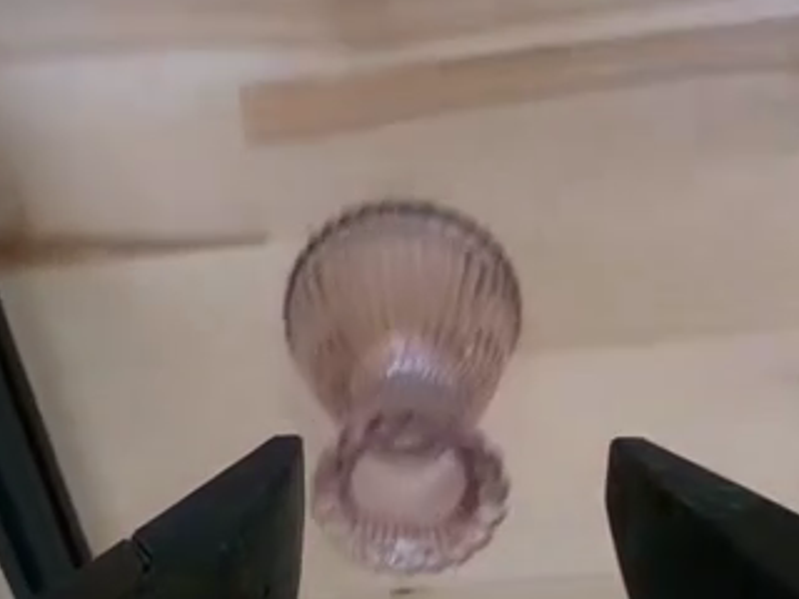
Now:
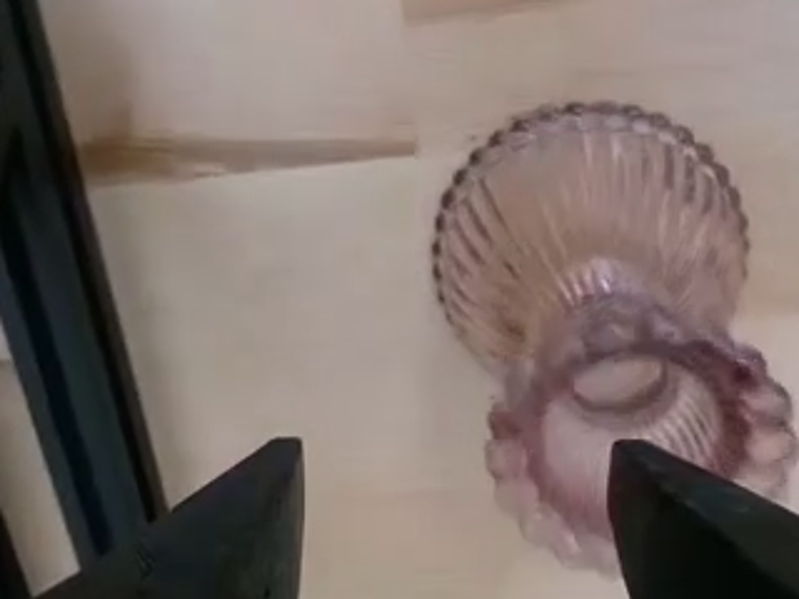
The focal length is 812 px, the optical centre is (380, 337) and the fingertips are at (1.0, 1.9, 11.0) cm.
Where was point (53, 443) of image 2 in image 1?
out of view
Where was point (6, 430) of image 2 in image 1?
out of view
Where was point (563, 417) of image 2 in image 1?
[372, 463]
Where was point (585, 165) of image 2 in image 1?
[394, 254]
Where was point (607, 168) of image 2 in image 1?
[410, 257]
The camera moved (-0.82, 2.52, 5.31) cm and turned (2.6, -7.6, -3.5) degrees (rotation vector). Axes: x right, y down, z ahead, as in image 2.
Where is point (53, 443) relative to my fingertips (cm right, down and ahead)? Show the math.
Same point in image 1: out of view, so can't triangulate
Depth ≈ 22.5 cm
Right of the camera = (x - centre x) × depth / focal length = (53 - 380) × 22.5 / 812 = -9.1 cm
Down from the camera = (y - centre y) × depth / focal length = (443 - 337) × 22.5 / 812 = 2.9 cm
Offset = (right, down, depth) - fingertips = (-9.1, 2.9, 22.5) - (1.0, 1.9, 11.0) = (-10.1, 1.0, 11.5) cm
Between the fingers? no
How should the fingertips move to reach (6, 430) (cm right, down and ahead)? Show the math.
Same point in image 1: out of view, so can't triangulate
Depth ≈ 24.2 cm
Right of the camera ≈ -11.3 cm
Down from the camera ≈ 2.8 cm
Offset = (right, down, depth) - fingertips = (-11.3, 2.8, 24.2) - (1.0, 1.9, 11.0) = (-12.3, 0.9, 13.2) cm
Between the fingers? no
